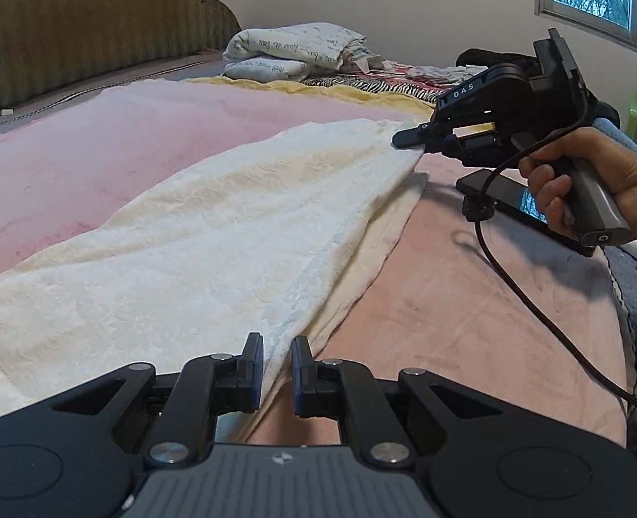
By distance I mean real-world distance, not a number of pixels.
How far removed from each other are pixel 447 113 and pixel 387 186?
0.08 m

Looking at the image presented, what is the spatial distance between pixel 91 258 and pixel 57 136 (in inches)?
14.66

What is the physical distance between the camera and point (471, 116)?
26.3 cm

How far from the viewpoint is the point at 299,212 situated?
0.26m

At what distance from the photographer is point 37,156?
0.36 meters

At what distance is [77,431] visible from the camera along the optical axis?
2.24 inches

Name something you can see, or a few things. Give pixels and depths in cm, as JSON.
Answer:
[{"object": "pink blanket", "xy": [48, 158], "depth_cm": 35.4}, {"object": "cream pants", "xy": [164, 239], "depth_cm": 22.4}]

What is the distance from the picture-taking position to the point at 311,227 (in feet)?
0.80

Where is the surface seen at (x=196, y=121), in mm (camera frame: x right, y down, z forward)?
(-158, -182, 454)

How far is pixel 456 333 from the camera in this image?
0.608 ft

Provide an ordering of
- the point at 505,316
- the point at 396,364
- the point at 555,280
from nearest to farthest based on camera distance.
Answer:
the point at 396,364 → the point at 505,316 → the point at 555,280

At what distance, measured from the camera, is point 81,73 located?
1.18m

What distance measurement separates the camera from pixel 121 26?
1.26 m

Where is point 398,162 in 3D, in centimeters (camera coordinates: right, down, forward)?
(6.9, -8.1, 30.8)

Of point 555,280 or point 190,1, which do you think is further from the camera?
point 190,1

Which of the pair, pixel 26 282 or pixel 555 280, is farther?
pixel 555 280

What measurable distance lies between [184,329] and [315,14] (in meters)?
2.21

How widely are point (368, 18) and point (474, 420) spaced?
84.43 inches
